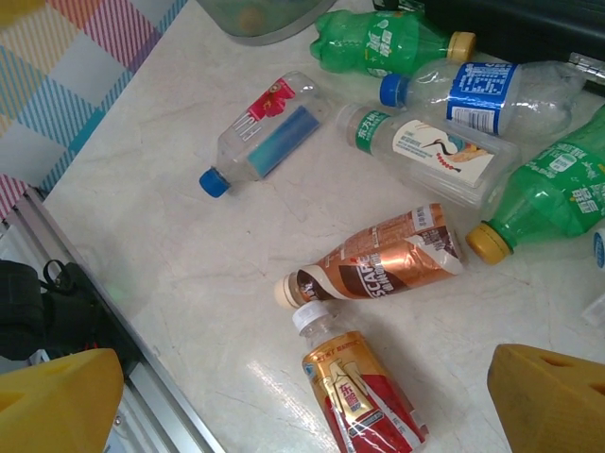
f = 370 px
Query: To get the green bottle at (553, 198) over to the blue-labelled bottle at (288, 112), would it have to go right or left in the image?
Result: left
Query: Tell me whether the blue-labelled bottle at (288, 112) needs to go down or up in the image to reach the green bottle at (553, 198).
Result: down
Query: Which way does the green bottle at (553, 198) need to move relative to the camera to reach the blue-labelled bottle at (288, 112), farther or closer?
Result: farther
